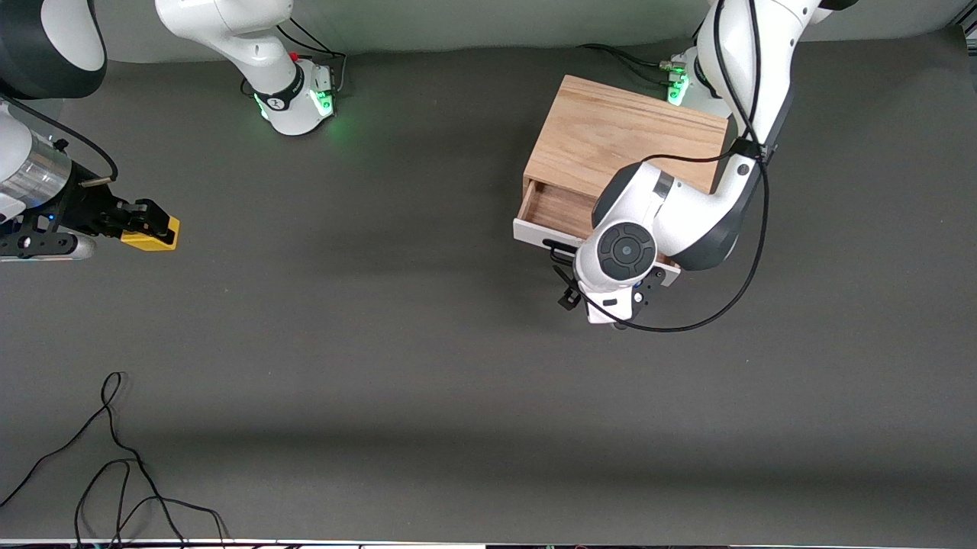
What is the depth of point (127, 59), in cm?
137.5
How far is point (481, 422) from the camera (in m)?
1.01
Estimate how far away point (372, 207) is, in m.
1.19
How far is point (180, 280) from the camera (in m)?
1.14
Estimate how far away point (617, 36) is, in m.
1.31
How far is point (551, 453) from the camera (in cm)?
98.0
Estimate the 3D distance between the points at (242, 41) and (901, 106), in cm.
153.7
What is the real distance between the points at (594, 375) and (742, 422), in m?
0.30
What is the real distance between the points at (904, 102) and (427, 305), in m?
1.26
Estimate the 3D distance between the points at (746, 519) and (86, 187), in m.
1.16
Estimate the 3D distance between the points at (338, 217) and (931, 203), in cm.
136.0
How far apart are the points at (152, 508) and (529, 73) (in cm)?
128.4
